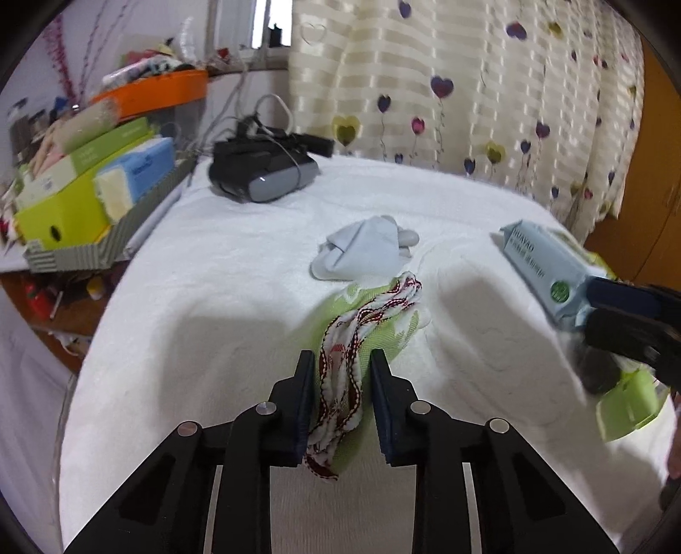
Operator: Please identify which of the heart-print curtain at pixel (468, 85) and the grey-black headset at pixel (264, 171) is nearest the camera.
Robot: grey-black headset
Operator: Which is farther away in this picture, the spot at (277, 491) or the spot at (159, 188)?
Robot: spot at (159, 188)
Operator: At what distance from the camera does the spot at (240, 101) appear? (in cm) Number only.
Robot: 50.9
